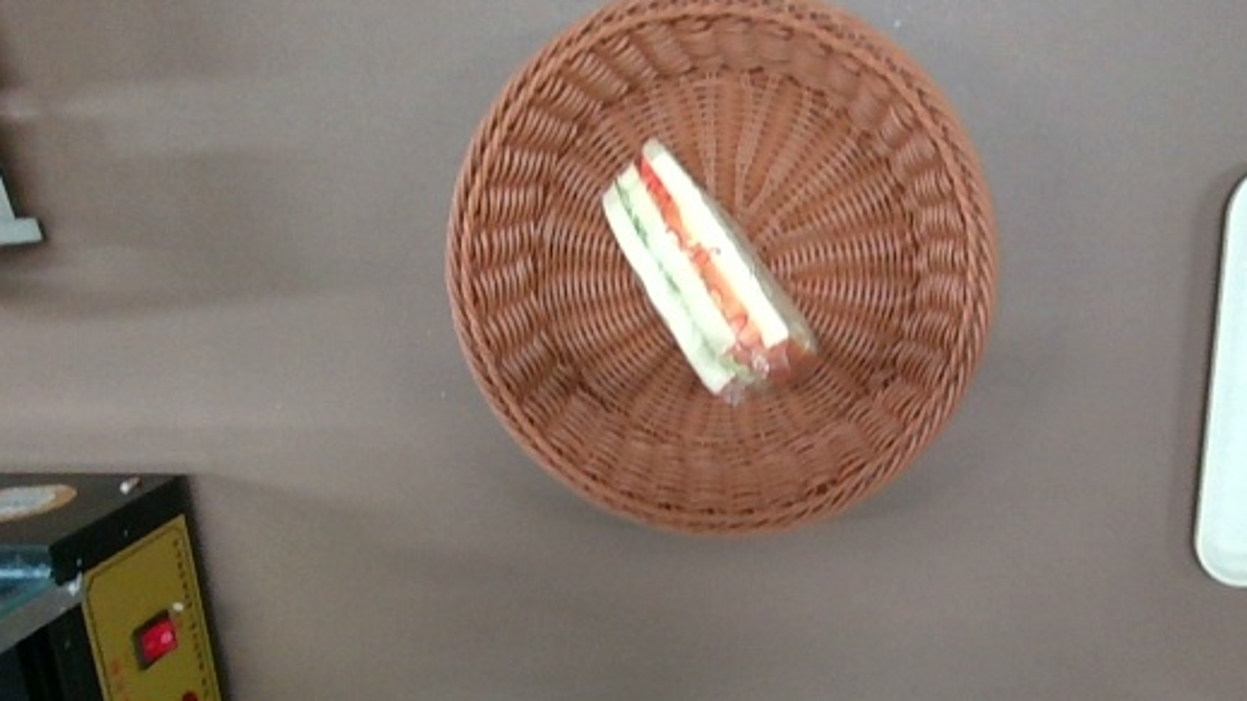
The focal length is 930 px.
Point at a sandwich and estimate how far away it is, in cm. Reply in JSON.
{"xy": [705, 274], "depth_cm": 45.4}
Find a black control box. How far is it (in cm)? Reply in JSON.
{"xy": [133, 690], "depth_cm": 53.4}
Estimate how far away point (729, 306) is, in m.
0.44
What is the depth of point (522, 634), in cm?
62.3
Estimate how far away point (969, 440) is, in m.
0.58
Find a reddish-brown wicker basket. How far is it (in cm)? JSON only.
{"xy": [568, 426], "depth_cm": 54.4}
